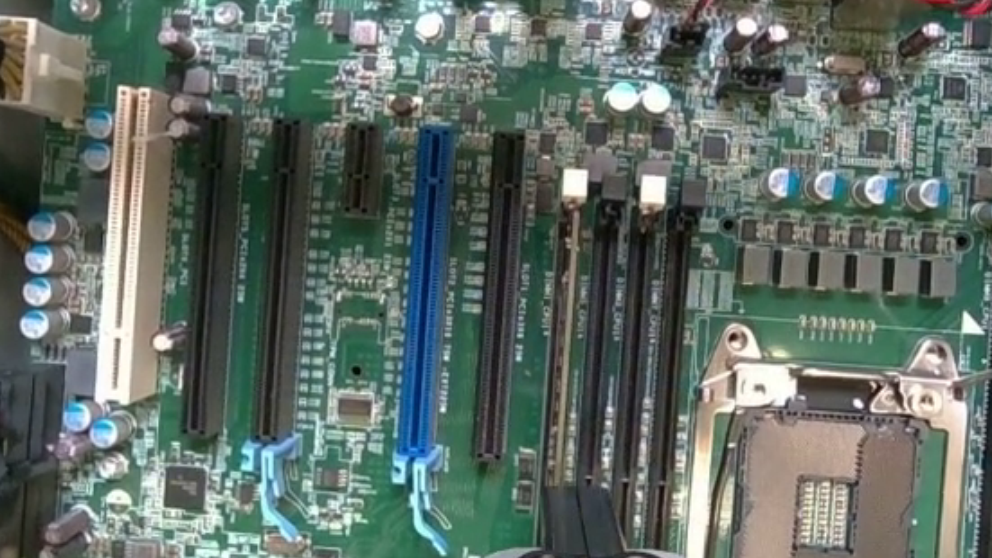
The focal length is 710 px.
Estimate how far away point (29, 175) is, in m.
0.204
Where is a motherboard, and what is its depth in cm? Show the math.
Position in the image: (400, 260)
Opposite edges: (27, 316), (991, 324)
Size in the image = √((991 − 27)² + (324 − 316)²) = 964 px
Real size ≈ 27.2 cm
Distance = focal length × real size / size in the image = 710 × 27.2 / 964 = 20.0 cm
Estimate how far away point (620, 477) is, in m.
0.200
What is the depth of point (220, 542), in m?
0.204
